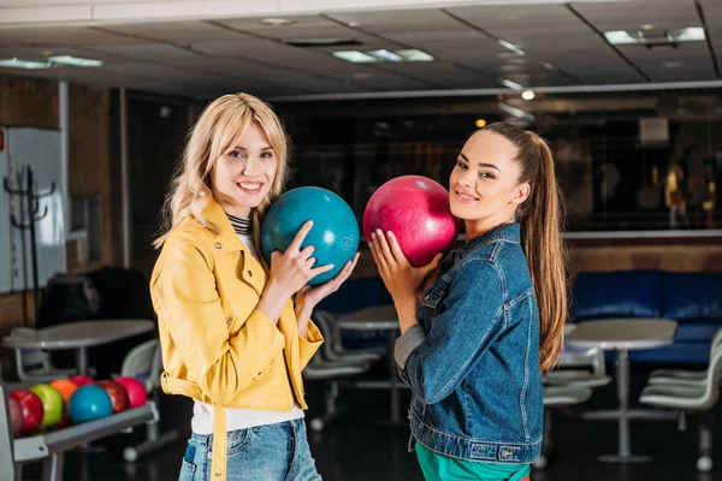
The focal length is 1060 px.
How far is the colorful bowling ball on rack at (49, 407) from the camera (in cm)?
456.6
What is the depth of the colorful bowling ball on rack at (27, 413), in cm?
440.6
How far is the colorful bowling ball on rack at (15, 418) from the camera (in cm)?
427.3
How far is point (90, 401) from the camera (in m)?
4.641
